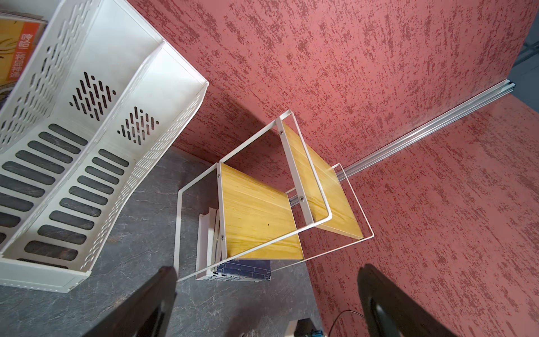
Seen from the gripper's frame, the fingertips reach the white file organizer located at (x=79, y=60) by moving 12 in to the left, 4 in up and 11 in forward.
